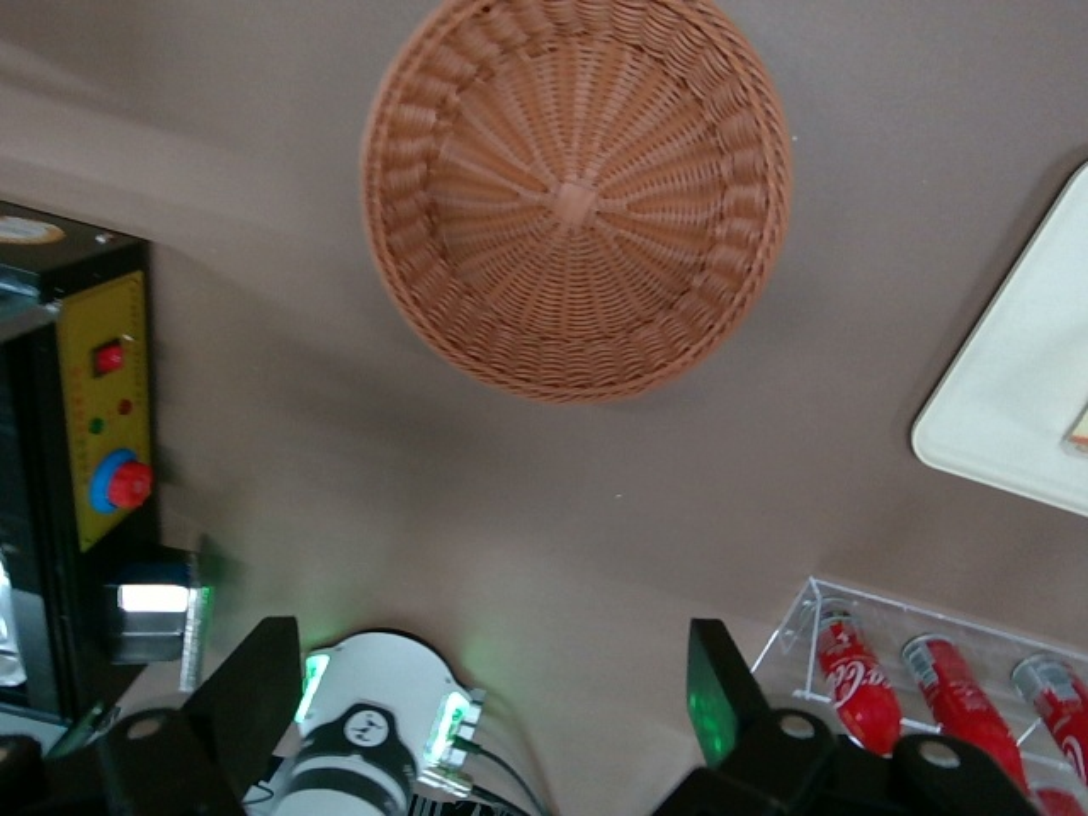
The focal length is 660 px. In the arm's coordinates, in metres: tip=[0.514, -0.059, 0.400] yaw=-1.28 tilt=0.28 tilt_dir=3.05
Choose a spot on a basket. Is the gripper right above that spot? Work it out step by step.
Basket: pixel (575, 160)
Going straight down, the gripper lands at: (582, 279)
Gap right in the picture ≈ -0.007 m
Gap up in the picture ≈ 0.087 m
Picture right, in the arm's axes = (cos(yaw), sin(yaw)) = (cos(-1.28), sin(-1.28)) = (0.287, -0.958)
Picture up, in the arm's axes = (-sin(yaw), cos(yaw)) = (0.958, 0.287)
Move = gap right × picture right + gap up × picture up = -0.007 × (0.287, -0.958) + 0.087 × (0.958, 0.287) = (0.081, 0.032) m
Target = tip + move = (0.514, -0.059) + (0.081, 0.032) = (0.595, -0.027) m
Length of the move = √(0.081² + 0.032²) = 0.087 m
Lined up (within 0.02 m)? 0.087 ≥ 0.02, so no
